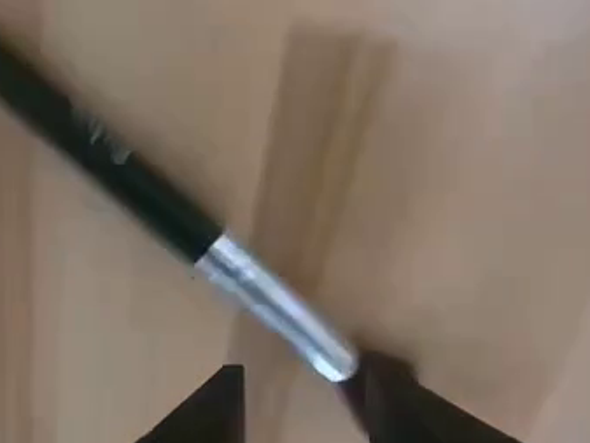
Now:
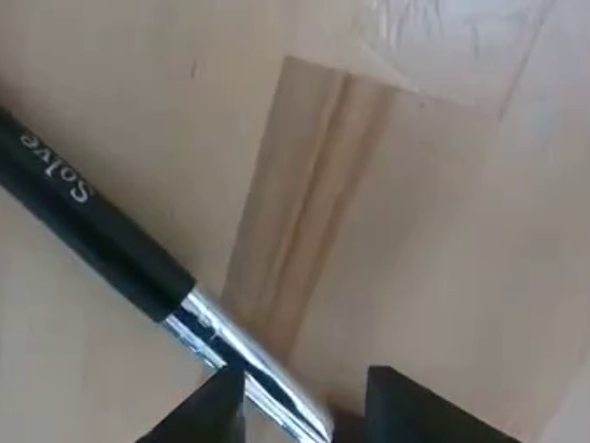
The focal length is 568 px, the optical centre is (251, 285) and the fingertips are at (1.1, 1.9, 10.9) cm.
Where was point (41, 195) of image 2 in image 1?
[86, 164]
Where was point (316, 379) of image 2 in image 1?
[343, 321]
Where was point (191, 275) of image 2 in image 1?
[220, 225]
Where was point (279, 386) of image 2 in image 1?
[306, 321]
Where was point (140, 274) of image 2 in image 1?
[176, 221]
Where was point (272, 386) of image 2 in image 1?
[299, 321]
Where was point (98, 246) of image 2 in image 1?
[140, 200]
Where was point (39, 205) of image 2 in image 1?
[89, 169]
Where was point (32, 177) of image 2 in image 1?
[83, 145]
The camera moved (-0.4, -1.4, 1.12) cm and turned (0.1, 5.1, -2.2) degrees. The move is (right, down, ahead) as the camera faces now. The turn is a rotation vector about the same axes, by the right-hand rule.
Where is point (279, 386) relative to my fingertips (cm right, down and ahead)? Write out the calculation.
Match in image 1: (306, 321)
Lens distortion: small
With the camera's turn undone = (306, 321) rotated by (-0.1, -5.1, 2.2) degrees = (254, 323)
Disparity in y = 323 - 386 = -63 px
Pixels from centre = 323 - 285 = 38 px
Depth = (focal length * move down - pixels from centre * move ahead) / disparity = (568 * (-1.4) - 38 * 1.12) / (-63) = (-795.2 - 42.56) / (-63) = -837.76 / (-63) = 13.3 cm
Right of the camera = (x - centre x) * depth / focal length = (279 - 251) * 13.3 / 568 = 0.7 cm
Down from the camera = (y - centre y) * depth / focal length = (386 - 285) * 13.3 / 568 = 2.4 cm
Offset = (right, down, depth) - fingertips = (0.7, 2.4, 13.3) - (1.1, 1.9, 10.9) = (-0.4, 0.5, 2.4) cm
Would closing now pinch that exact spot? no
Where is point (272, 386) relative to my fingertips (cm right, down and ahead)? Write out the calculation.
Match in image 1: (299, 321)
Lens distortion: small
With the camera's turn undone = (299, 321) rotated by (-0.1, -5.1, 2.2) degrees = (247, 323)
Disparity in y = 323 - 386 = -63 px
Pixels from centre = 323 - 285 = 38 px
Depth = (focal length * move down - pixels from centre * move ahead) / disparity = (568 * (-1.4) - 38 * 1.12) / (-63) = (-795.2 - 42.56) / (-63) = -837.76 / (-63) = 13.3 cm
Right of the camera = (x - centre x) * depth / focal length = (272 - 251) * 13.3 / 568 = 0.5 cm
Down from the camera = (y - centre y) * depth / focal length = (386 - 285) * 13.3 / 568 = 2.4 cm
Offset = (right, down, depth) - fingertips = (0.5, 2.4, 13.3) - (1.1, 1.9, 10.9) = (-0.6, 0.5, 2.4) cm
Would closing now pinch that exact spot? no
